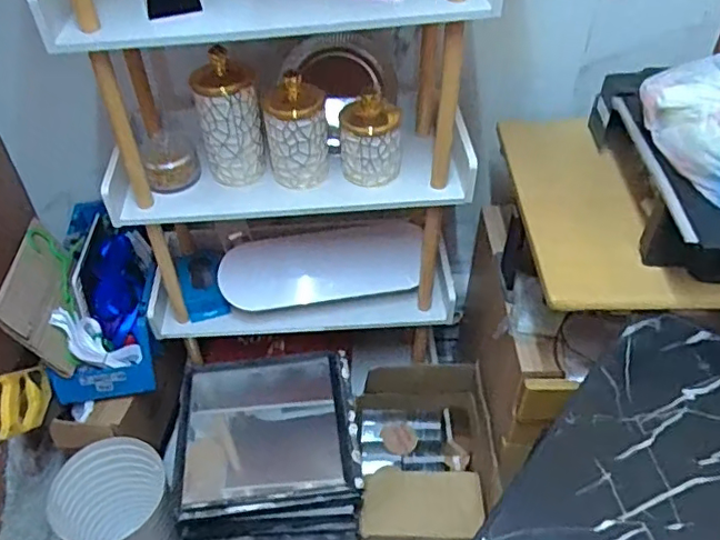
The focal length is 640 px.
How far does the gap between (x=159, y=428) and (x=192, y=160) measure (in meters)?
0.708

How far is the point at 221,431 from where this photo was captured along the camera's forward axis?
1.680 meters

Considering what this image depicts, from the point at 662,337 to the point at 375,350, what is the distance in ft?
2.368

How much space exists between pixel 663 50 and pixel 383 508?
1061mm

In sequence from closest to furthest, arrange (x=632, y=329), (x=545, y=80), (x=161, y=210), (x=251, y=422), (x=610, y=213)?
(x=632, y=329)
(x=610, y=213)
(x=161, y=210)
(x=545, y=80)
(x=251, y=422)

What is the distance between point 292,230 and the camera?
4.430 feet

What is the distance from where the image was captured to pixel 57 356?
1230mm

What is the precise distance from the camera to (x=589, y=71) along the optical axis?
1285 mm

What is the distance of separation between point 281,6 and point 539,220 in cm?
52.4

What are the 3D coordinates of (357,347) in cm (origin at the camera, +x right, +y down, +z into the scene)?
(-0.8, 18.2, 150.5)

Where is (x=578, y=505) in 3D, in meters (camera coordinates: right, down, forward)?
(0.244, 0.264, 0.736)

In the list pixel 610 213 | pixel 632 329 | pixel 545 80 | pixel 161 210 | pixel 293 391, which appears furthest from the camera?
pixel 293 391

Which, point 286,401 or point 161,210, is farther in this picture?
point 286,401

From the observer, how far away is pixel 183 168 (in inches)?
44.74

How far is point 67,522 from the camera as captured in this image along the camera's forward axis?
3.846 feet

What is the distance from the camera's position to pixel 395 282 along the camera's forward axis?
135.4 centimetres

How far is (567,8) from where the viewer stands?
1.232 metres

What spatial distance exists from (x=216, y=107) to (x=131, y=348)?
1.920ft

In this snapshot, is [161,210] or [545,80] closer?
[161,210]

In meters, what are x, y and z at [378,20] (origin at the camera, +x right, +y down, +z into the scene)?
(0.027, -0.379, 0.973)

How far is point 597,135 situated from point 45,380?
1.145 m

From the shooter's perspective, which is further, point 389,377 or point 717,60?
point 389,377

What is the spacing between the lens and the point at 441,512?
132.6 centimetres
